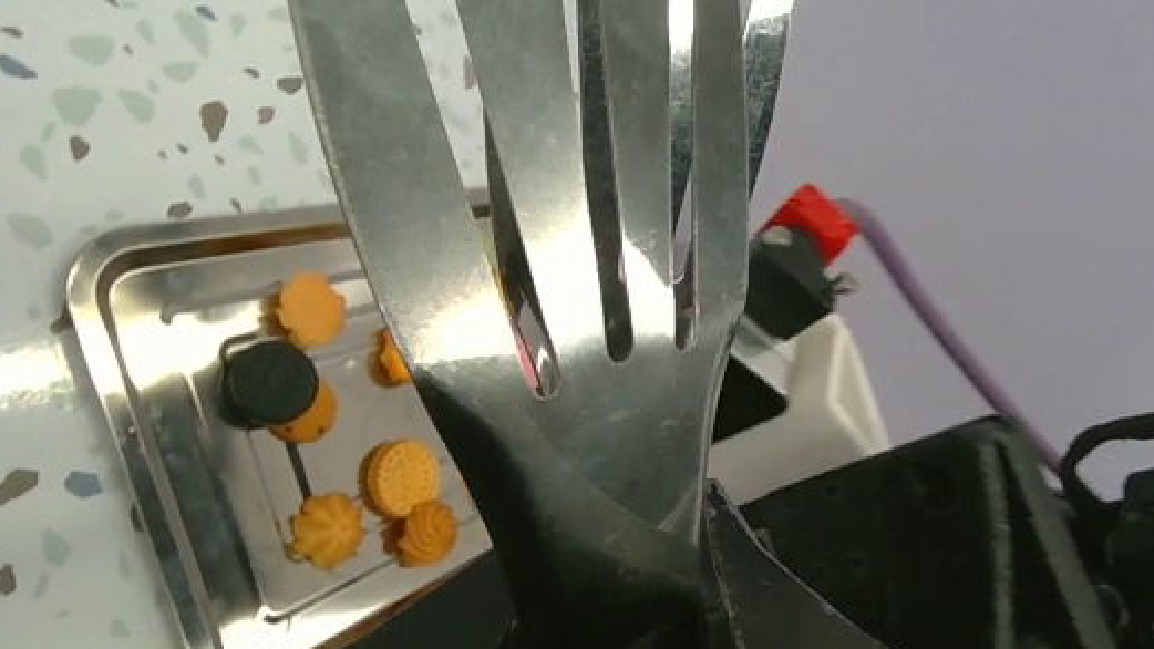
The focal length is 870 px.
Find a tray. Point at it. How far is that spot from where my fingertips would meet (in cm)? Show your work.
Where the fingertips would meet: at (641, 486), depth ~ 14.8 cm
Tray: at (171, 293), depth ~ 44.5 cm
Ahead = object depth - fingertip depth = 44.5 - 14.8 = 29.7 cm
Right of the fingertips ~ -26.1 cm
Down from the fingertips ~ -5.1 cm
Straight-line distance = sqrt(ahead**2 + right**2 + down**2) = sqrt(29.7**2 + (-26.1)**2 + (-5.1)**2) = 39.9 cm
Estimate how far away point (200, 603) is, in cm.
42.3
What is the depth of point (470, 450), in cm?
8.1
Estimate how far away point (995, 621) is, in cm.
14.5
